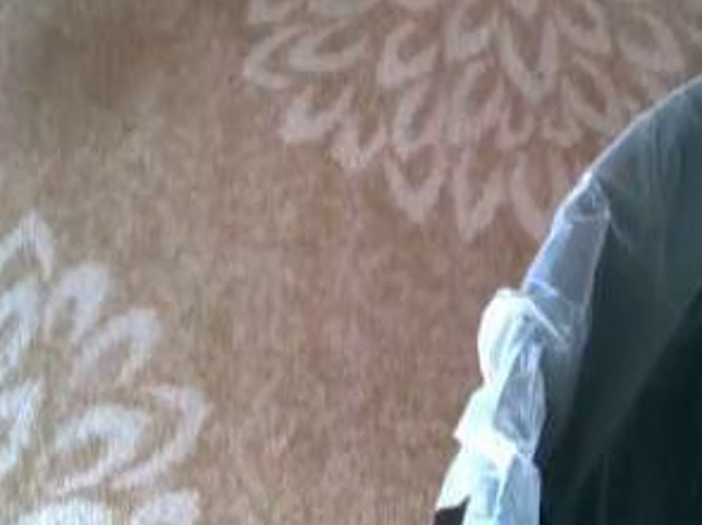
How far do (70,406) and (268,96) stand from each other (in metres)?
0.215

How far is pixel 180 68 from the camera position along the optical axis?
2.009 ft

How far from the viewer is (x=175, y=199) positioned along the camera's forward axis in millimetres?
559

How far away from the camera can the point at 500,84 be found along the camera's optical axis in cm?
57.5

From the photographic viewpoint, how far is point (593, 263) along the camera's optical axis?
18.6cm

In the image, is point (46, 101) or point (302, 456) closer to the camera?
point (302, 456)

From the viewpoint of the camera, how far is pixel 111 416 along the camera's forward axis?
1.621 feet

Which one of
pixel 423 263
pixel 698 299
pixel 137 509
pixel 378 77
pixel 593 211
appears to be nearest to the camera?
pixel 593 211

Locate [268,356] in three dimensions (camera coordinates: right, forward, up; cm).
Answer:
(-5.1, 50.0, -4.4)

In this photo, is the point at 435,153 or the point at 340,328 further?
the point at 435,153

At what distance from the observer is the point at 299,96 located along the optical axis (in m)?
0.589

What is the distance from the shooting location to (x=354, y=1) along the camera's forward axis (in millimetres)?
627

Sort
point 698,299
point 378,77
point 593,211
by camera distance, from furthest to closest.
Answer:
point 378,77 → point 698,299 → point 593,211

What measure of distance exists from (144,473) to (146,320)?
79 millimetres

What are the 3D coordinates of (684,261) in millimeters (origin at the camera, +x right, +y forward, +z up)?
(94, 209, 0)

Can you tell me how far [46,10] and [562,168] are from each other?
41.7 cm

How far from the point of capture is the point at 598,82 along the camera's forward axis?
568mm

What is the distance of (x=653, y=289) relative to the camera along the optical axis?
206 millimetres

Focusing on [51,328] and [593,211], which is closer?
[593,211]

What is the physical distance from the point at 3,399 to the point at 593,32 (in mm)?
455

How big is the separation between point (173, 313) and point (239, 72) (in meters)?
0.161

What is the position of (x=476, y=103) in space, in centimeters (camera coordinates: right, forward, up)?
(9.4, 57.0, 8.9)

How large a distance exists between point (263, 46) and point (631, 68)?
0.929 feet
